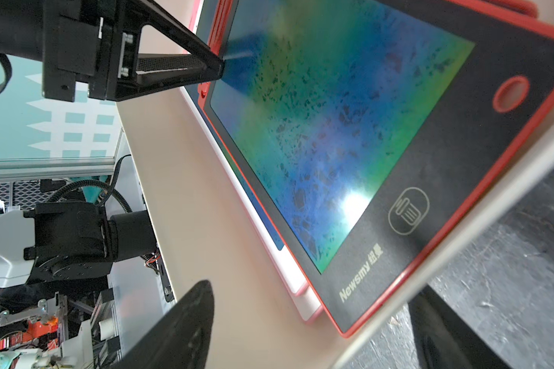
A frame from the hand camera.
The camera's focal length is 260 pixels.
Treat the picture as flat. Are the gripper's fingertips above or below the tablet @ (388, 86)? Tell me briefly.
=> The gripper's fingertips appear below the tablet @ (388, 86) in the picture.
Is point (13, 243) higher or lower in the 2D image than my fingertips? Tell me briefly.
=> In the 2D image, point (13, 243) appears higher than the fingertips.
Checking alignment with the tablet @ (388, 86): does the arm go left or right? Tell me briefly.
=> Right for the tablet @ (388, 86).
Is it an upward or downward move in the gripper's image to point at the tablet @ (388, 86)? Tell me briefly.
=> Looks like up.
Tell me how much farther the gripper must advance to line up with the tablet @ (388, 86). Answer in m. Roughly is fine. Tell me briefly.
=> The tablet @ (388, 86) is 0.05 m ahead.
